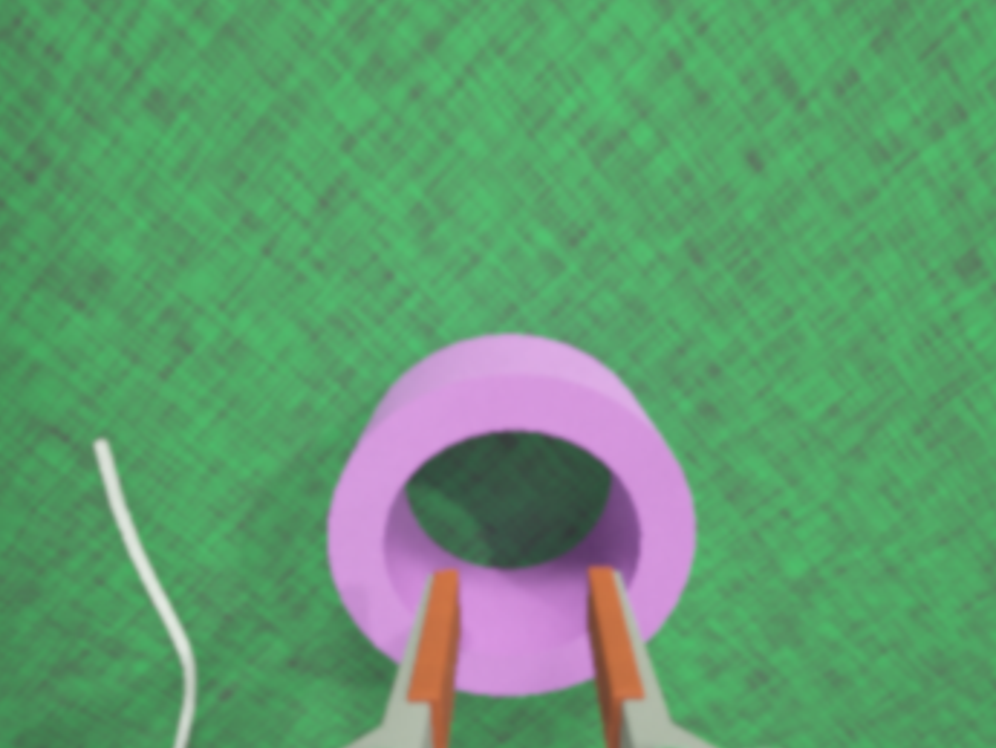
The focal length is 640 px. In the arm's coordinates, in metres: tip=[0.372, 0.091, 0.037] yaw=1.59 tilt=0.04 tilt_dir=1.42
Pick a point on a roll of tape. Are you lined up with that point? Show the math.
Roll of tape: at (509, 605)
Where the gripper would land: (512, 469)
Error right in the picture ~ -0.003 m
Error up in the picture ~ -0.042 m
Picture right, in the arm's axes = (cos(yaw), sin(yaw)) = (cos(1.59), sin(1.59)) = (-0.019, 1.000)
Picture up, in the arm's axes = (-sin(yaw), cos(yaw)) = (-1.000, -0.019)
Move = error right * picture right + error up * picture up = -0.003 * (-0.019, 1.000) + (-0.042) * (-1.000, -0.019) = (0.042, -0.002) m
New position = tip + move = (0.372, 0.091) + (0.042, -0.002) = (0.414, 0.089) m
Length of the move = sqrt(0.042**2 + (-0.002)**2) = 0.042 m
Lined up (within 0.02 m)? 0.042 >= 0.02, so no
